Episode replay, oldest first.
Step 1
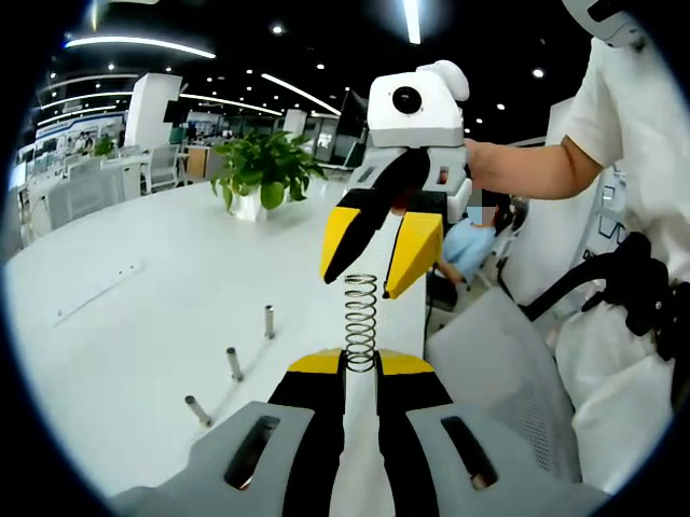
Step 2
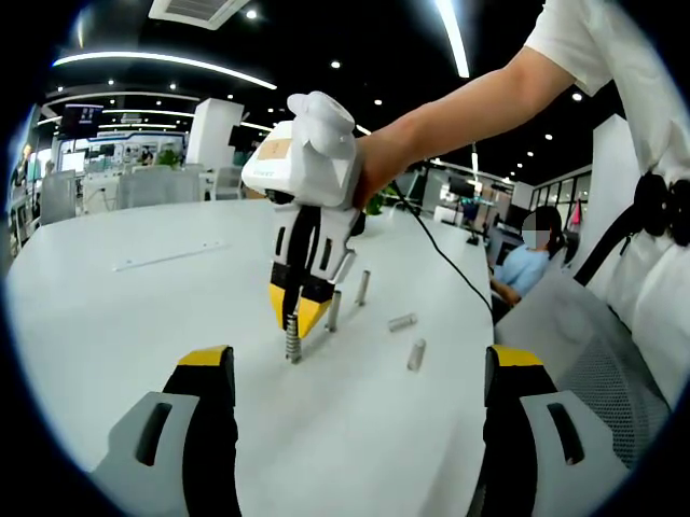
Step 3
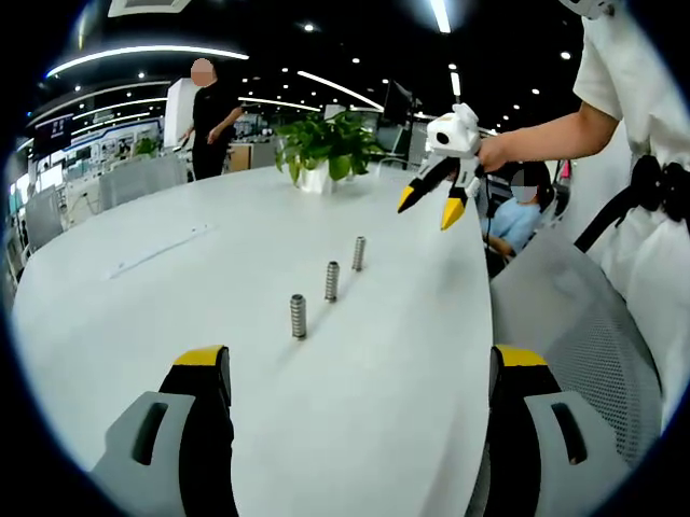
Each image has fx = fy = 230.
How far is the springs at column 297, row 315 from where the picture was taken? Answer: 21.3 cm
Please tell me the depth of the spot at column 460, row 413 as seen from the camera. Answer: 16.5 cm
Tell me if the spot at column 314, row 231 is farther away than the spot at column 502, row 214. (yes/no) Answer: no
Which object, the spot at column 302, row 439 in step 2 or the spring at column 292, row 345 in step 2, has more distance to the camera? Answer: the spring at column 292, row 345 in step 2
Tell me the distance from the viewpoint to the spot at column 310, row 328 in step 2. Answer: 19.8 cm
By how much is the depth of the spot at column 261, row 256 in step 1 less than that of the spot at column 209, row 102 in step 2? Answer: 328.5 cm
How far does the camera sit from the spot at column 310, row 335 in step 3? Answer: 24.1 cm
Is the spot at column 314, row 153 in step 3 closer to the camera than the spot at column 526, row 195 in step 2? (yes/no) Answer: yes
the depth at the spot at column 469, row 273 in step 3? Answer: 41.3 cm
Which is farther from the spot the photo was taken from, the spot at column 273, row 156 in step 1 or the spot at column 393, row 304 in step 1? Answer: the spot at column 273, row 156 in step 1
